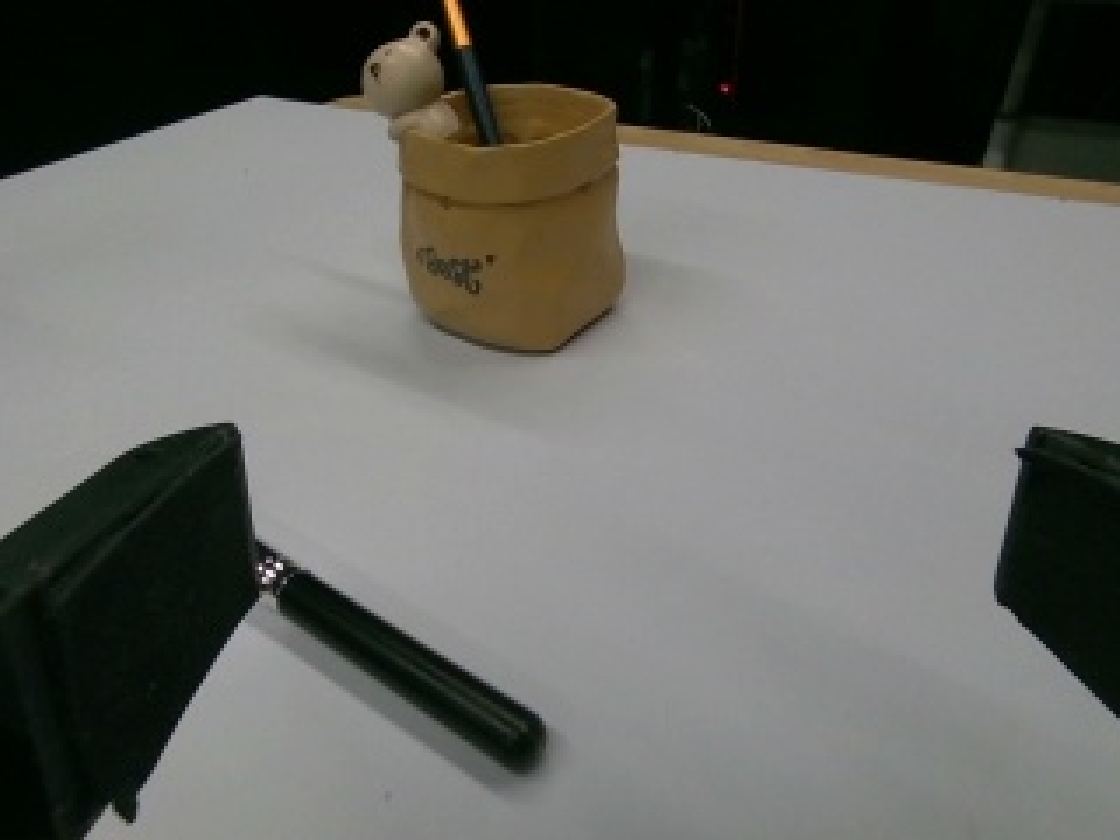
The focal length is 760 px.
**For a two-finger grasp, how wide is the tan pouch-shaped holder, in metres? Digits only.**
0.074

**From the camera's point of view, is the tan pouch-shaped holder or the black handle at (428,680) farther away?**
tan pouch-shaped holder

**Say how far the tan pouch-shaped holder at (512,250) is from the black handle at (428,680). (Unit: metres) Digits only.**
0.146

